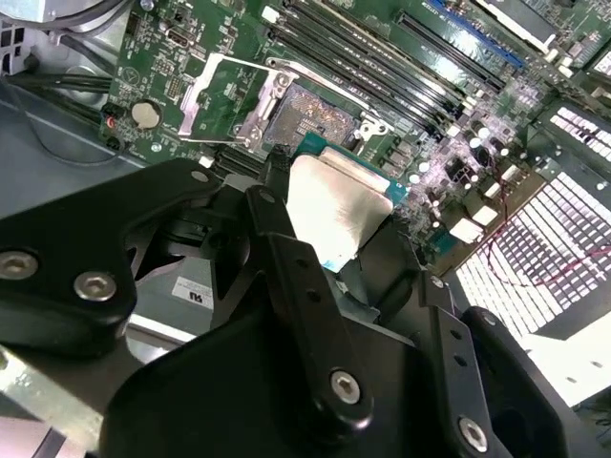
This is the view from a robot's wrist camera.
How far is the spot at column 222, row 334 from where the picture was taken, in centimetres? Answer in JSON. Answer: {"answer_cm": 6.9}
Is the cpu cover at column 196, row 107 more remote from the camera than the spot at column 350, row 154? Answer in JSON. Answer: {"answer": true}
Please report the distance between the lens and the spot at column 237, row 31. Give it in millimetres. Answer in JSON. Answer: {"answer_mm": 253}
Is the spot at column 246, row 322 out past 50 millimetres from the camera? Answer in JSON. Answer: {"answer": true}
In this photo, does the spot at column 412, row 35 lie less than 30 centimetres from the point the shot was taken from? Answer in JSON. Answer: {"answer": true}
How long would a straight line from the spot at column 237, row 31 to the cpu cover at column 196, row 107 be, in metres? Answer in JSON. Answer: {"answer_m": 0.062}
